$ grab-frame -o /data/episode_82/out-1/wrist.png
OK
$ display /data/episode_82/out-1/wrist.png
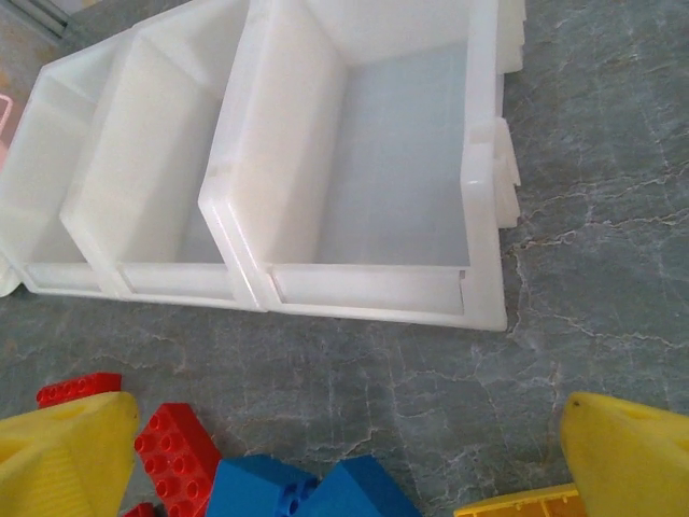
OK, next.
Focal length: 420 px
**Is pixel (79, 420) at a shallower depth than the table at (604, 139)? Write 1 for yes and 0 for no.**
1

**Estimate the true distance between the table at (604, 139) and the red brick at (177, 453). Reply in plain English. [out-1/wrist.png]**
The direct distance between the table at (604, 139) and the red brick at (177, 453) works out to 273 millimeters.

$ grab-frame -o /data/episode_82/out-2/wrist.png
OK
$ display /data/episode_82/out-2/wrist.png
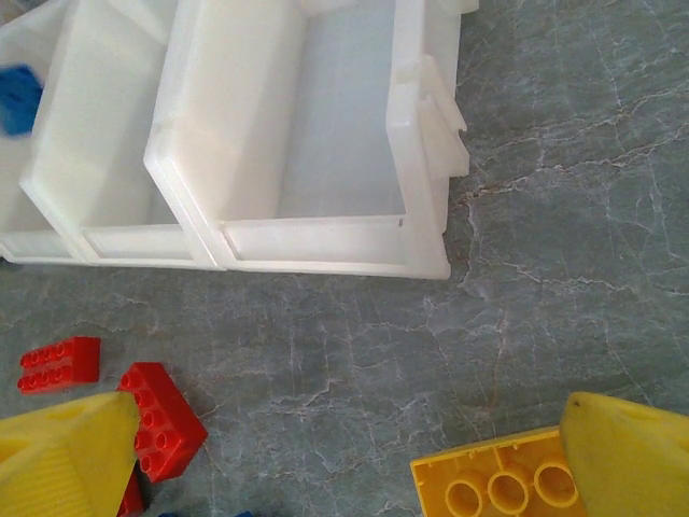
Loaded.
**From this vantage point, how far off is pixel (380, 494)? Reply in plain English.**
The camera is separated from pixel (380, 494) by 185 millimeters.

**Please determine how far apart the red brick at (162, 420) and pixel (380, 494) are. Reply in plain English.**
The real-world distance between the red brick at (162, 420) and pixel (380, 494) is approximately 129 millimeters.

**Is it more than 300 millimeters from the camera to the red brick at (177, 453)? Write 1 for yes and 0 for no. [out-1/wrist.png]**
0

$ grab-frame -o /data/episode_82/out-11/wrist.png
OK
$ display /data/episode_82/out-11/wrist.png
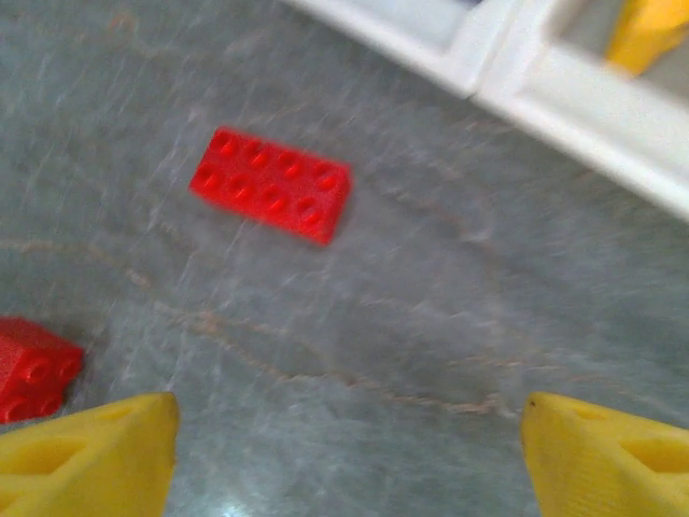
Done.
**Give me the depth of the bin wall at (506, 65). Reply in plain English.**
The estimated depth of the bin wall at (506, 65) from the camera is 150 millimeters.

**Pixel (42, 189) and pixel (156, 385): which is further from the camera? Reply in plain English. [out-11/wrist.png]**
Of pixel (42, 189) and pixel (156, 385), the more distant from the viewpoint is pixel (42, 189).

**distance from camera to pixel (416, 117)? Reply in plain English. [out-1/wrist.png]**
The camera sees pixel (416, 117) at a depth of 246 millimeters.

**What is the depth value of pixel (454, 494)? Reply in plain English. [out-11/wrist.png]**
The depth of pixel (454, 494) is 157 millimeters.

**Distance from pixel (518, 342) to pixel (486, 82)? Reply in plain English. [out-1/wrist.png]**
From pixel (486, 82) to pixel (518, 342) it is 111 millimeters.

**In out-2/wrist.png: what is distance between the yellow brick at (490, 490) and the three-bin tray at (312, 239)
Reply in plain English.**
A straight line from the yellow brick at (490, 490) to the three-bin tray at (312, 239) would be 116 millimeters long.

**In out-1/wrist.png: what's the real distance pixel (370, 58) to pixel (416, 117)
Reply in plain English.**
Pixel (370, 58) and pixel (416, 117) sit about 58 millimeters from each other.

